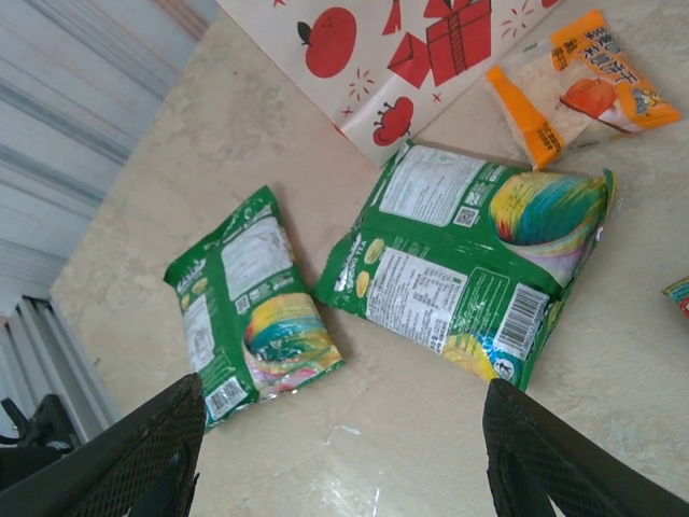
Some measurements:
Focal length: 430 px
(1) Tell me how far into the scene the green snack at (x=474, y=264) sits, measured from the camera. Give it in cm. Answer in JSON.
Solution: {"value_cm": 23.5}
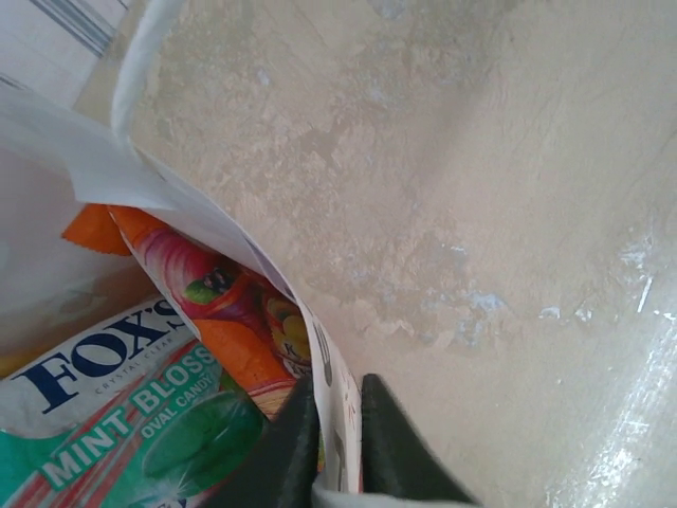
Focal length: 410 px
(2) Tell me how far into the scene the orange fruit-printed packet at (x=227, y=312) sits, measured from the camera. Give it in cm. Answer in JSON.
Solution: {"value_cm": 15.8}
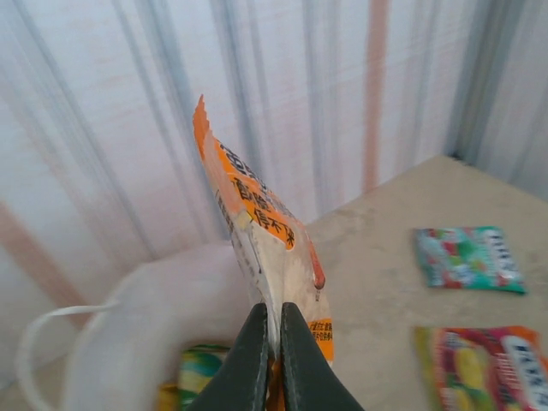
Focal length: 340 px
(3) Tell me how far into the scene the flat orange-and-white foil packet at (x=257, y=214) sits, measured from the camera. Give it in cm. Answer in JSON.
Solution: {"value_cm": 10.5}
